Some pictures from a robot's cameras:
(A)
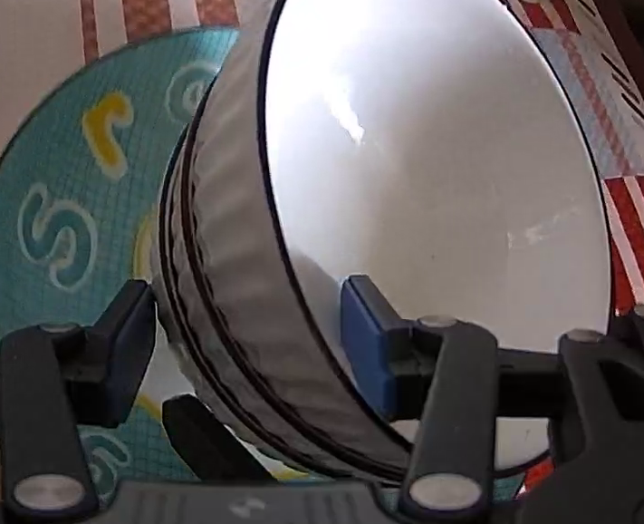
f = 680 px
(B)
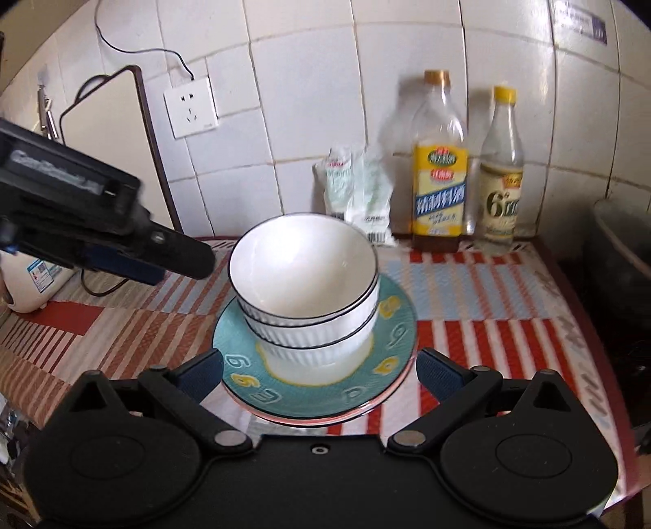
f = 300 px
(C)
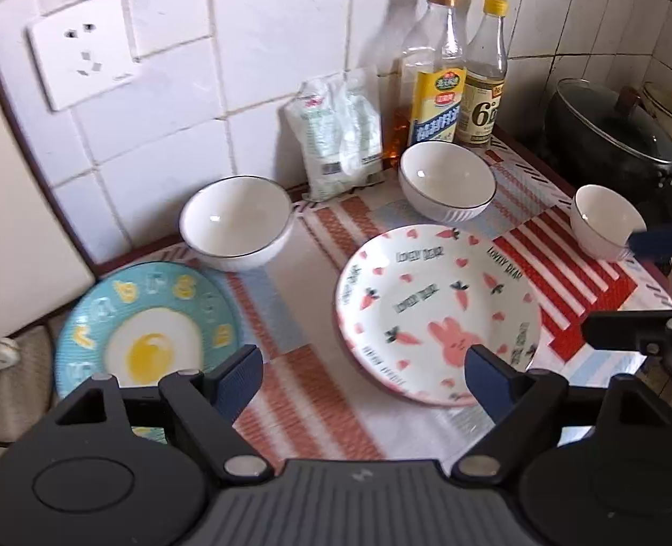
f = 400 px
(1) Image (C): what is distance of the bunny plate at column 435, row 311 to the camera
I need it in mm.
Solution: Roughly 392 mm from the viewpoint.
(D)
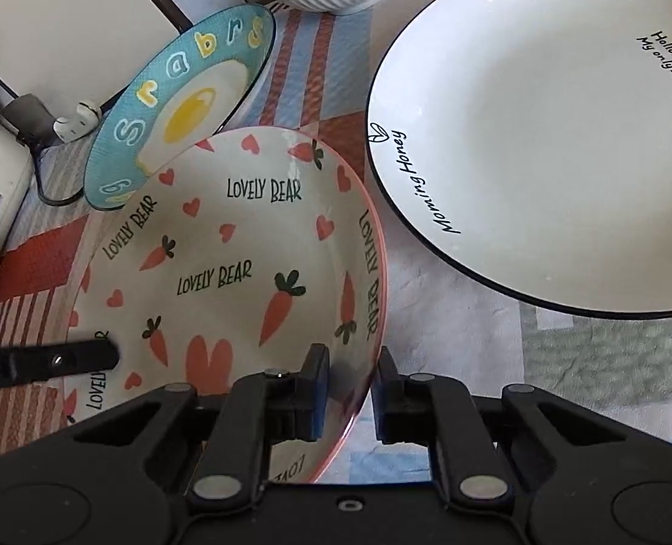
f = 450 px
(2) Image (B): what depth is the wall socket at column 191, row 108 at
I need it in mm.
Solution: 403 mm from the camera.
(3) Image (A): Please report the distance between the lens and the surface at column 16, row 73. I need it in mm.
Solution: Depth: 242 mm.
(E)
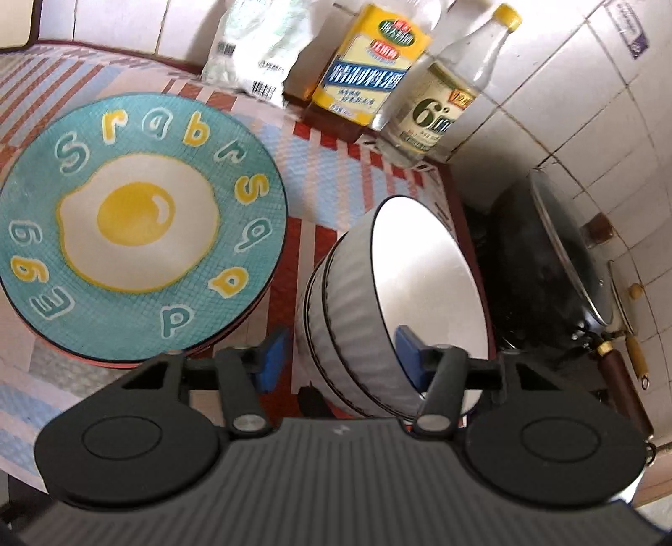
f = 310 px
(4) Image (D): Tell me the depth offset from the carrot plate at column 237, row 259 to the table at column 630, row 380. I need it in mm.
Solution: Approximately -82 mm.
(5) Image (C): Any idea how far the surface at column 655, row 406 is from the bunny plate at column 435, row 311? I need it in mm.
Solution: I'd say 328 mm.
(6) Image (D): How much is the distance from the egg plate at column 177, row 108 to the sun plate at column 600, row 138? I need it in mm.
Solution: About 313 mm.
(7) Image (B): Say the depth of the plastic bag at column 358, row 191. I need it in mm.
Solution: I'd estimate 430 mm.
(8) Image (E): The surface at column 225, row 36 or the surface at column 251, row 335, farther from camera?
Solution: The surface at column 225, row 36, I'd say.
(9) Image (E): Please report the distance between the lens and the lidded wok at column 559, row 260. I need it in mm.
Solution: Somewhere near 281 mm.
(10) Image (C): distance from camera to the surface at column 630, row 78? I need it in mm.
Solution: It's 786 mm away.
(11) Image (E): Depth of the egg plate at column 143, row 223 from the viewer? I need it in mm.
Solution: It's roughly 176 mm from the lens.
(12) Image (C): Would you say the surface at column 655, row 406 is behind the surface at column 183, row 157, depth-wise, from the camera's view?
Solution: No
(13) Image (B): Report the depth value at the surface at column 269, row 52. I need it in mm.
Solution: It's about 339 mm away.
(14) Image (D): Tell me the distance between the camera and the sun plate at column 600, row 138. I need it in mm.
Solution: 156 mm or so.
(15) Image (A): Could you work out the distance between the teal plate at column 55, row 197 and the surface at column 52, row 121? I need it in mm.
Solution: The distance is about 23 mm.
